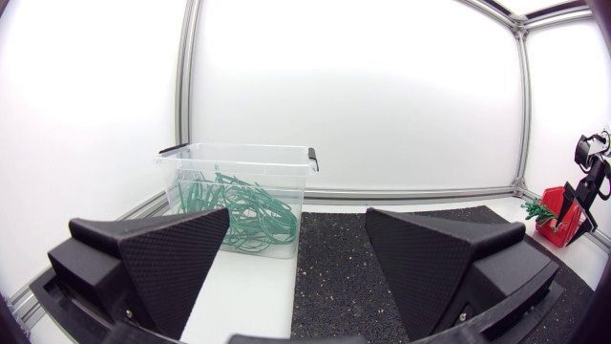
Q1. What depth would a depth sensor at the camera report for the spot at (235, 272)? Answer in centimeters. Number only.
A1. 30.3

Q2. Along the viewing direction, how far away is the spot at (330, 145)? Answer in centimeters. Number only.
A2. 62.2

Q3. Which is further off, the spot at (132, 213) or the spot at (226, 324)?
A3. spot at (132, 213)

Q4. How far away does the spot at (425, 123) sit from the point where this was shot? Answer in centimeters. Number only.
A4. 59.2

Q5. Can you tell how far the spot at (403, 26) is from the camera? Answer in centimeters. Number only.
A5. 53.6

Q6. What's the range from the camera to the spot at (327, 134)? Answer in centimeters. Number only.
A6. 61.6

